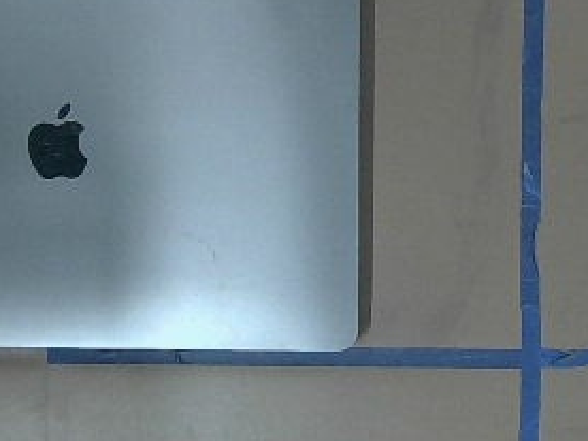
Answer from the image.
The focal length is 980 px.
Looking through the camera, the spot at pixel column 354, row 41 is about nineteen inches away.
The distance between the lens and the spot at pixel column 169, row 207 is twenty inches.
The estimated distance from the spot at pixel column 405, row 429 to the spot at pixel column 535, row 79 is seven inches.
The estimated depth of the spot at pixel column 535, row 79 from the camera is nineteen inches.
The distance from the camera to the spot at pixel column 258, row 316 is twenty inches.
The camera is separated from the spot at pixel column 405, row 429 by nineteen inches.
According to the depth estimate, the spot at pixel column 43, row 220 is twenty inches from the camera.
